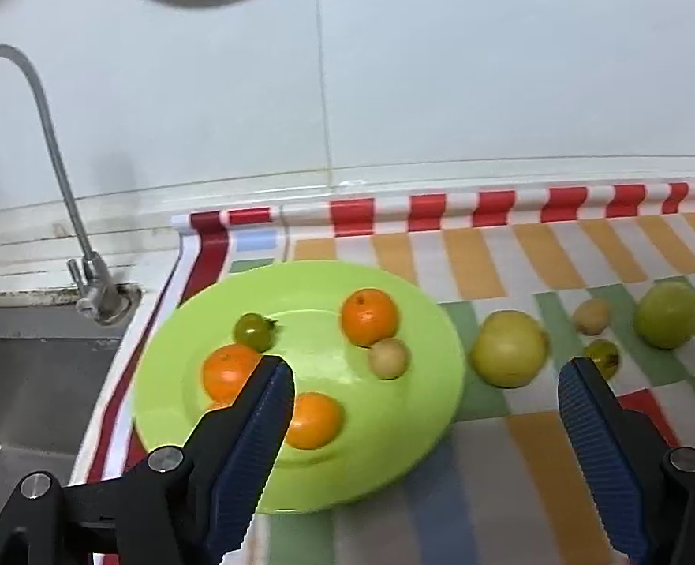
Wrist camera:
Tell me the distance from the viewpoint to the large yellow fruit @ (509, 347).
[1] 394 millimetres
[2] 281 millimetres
2
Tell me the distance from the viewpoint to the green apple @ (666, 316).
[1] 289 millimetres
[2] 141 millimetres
1
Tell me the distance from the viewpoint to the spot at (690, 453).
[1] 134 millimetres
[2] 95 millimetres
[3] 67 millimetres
3
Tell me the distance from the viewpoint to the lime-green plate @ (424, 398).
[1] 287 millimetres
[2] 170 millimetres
1
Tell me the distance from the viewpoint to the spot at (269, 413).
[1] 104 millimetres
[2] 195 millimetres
1
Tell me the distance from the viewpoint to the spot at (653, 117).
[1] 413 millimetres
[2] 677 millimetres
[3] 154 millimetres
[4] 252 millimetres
1
